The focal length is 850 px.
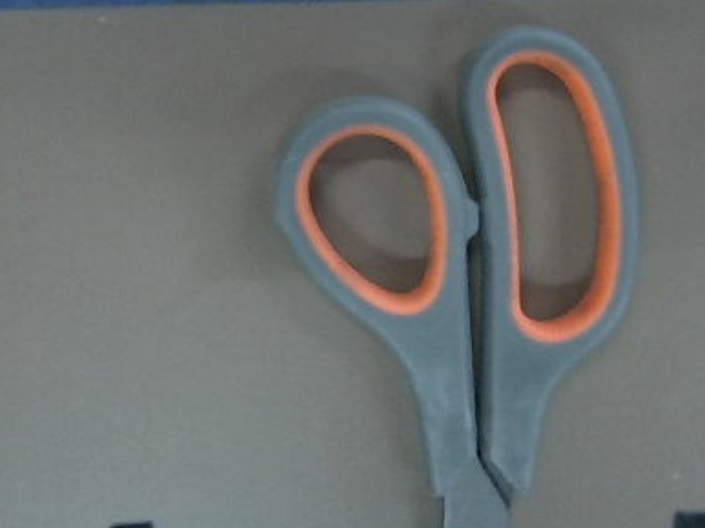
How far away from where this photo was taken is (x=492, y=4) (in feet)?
0.598

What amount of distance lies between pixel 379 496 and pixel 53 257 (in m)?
0.095

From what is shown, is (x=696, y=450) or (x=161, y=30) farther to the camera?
(x=696, y=450)

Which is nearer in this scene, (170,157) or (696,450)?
(170,157)

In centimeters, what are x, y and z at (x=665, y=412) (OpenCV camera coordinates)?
(7.6, 3.6, 20.7)

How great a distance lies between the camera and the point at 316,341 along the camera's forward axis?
0.646ft

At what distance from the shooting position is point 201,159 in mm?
186

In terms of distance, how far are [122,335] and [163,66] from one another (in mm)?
62

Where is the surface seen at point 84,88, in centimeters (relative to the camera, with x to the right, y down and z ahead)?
(-5.8, -3.8, 18.1)

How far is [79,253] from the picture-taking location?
0.189m

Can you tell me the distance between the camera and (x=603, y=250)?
19.5 centimetres

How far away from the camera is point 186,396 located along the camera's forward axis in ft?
0.649

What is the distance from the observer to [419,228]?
19.3cm

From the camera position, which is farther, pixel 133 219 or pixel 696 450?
pixel 696 450

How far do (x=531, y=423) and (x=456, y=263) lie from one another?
0.147 feet

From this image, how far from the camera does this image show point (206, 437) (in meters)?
0.201

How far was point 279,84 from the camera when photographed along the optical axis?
0.601 ft

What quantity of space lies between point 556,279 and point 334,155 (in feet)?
0.195

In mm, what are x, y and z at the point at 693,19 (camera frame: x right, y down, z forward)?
(75, -54, 185)

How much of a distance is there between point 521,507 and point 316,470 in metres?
0.052

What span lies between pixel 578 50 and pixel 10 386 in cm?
14.8
